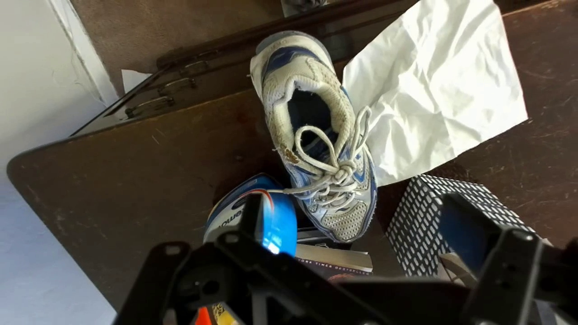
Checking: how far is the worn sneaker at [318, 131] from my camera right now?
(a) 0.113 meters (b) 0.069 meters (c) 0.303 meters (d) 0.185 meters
c
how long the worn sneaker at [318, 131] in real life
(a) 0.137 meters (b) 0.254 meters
b
